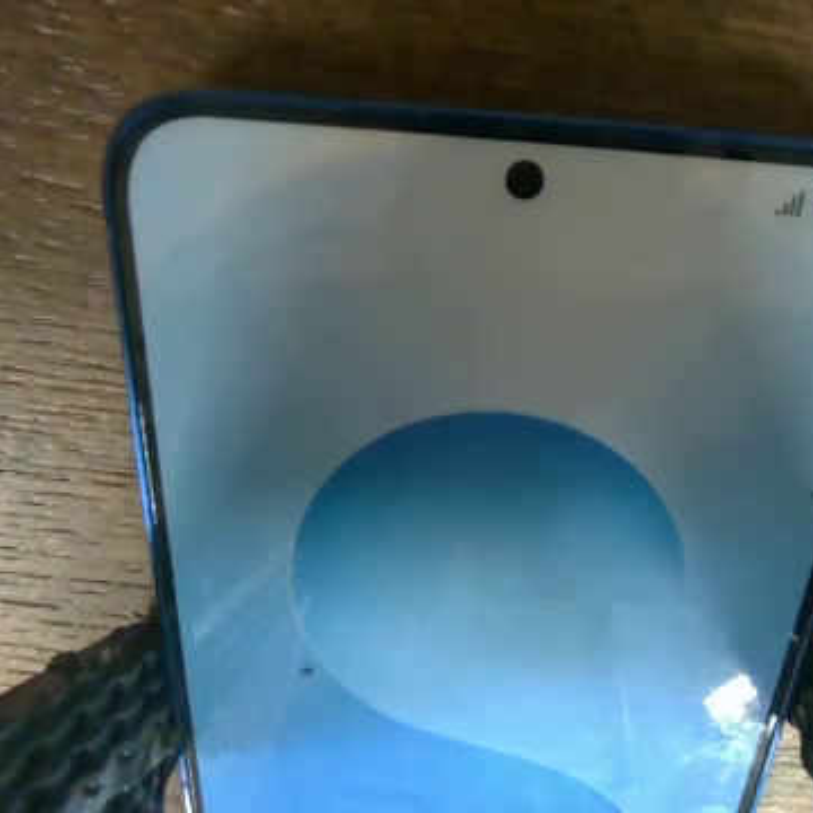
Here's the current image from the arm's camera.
lateral gap from the jaws to the phone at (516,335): 0.2 centimetres to the right.
